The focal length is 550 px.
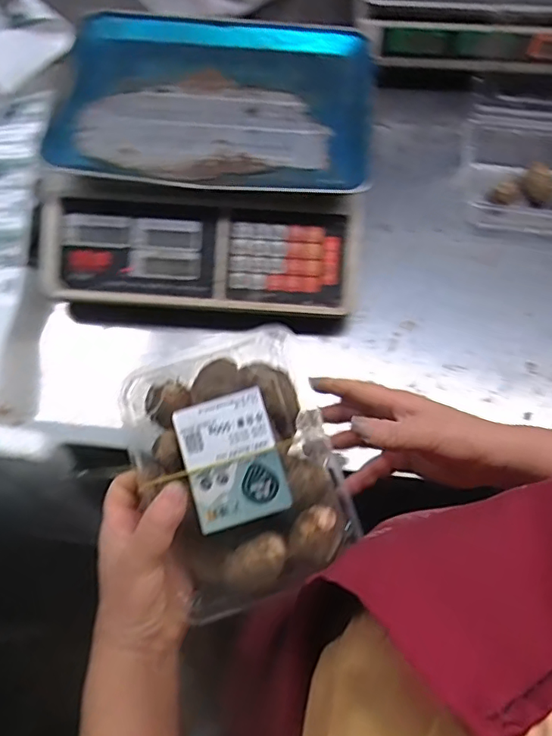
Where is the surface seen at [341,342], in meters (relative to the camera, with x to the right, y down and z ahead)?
(0.069, -0.027, 0.573)

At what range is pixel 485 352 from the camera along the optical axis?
1.863 ft

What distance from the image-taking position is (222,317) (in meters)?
0.575

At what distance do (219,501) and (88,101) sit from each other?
1.419ft

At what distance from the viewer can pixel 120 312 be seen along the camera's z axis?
57.7cm

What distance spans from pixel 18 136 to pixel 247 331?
1.026ft

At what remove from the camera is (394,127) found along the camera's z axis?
677mm

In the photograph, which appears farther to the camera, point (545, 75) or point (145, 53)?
point (545, 75)

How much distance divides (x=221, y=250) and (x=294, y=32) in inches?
9.92

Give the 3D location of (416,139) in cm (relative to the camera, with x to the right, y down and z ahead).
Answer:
(17.8, -28.7, 67.6)

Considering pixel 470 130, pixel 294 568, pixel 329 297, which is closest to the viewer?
pixel 294 568

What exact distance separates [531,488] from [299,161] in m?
0.389

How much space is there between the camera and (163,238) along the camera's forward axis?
54.5 centimetres

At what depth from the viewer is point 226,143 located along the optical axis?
1.802 ft

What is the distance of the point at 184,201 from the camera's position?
539mm

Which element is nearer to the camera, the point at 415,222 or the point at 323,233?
the point at 323,233

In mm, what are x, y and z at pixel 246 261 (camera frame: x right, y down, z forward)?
(-29, -107, 548)

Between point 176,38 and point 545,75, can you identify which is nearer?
point 176,38

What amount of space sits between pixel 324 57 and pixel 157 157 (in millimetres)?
216

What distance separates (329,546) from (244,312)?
0.276m

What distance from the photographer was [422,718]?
0.626 ft

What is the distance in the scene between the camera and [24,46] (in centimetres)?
68.5

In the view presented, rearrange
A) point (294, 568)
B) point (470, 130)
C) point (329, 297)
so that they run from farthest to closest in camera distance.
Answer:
point (470, 130) > point (329, 297) > point (294, 568)
